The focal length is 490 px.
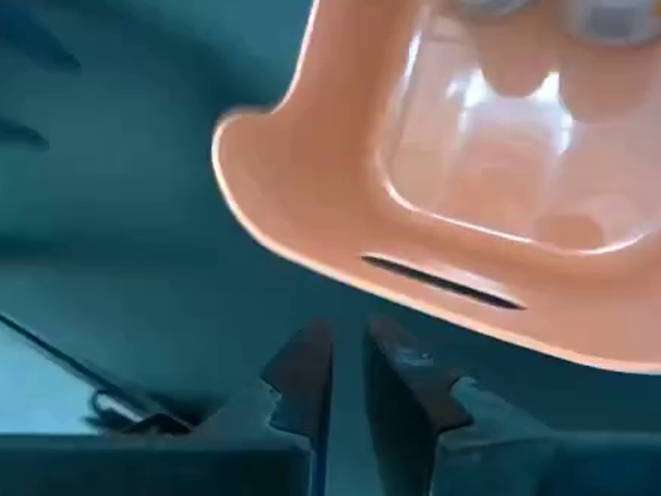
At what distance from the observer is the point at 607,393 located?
234 millimetres

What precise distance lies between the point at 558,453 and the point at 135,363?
1.203 feet

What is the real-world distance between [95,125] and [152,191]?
8.0 centimetres

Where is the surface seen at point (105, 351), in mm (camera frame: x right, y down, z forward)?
(-180, 83, 373)

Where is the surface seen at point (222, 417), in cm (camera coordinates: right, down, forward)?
(-1.4, 2.2, 6.2)

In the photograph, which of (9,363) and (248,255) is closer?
(248,255)

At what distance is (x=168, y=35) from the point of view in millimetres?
334

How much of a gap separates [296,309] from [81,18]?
0.289m

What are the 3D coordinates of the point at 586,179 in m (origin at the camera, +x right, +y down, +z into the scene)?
(0.120, -0.033, 0.238)

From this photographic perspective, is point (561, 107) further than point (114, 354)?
No

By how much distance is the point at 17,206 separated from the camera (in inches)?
16.09

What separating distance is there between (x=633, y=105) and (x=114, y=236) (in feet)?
1.100

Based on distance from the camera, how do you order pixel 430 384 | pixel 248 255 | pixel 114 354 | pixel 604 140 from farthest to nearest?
pixel 114 354, pixel 248 255, pixel 604 140, pixel 430 384

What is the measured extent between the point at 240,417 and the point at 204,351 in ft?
0.930

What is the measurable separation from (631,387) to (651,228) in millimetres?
73

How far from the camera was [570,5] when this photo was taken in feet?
0.784

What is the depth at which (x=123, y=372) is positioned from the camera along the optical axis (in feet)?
1.194

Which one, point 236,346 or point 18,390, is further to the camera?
point 18,390

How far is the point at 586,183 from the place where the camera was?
0.238 meters

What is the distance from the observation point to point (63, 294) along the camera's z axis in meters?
0.391

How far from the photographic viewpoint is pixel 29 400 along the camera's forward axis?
16.21 inches

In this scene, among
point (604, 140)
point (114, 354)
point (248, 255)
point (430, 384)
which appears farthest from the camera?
point (114, 354)

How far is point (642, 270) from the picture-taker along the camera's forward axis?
22.7cm
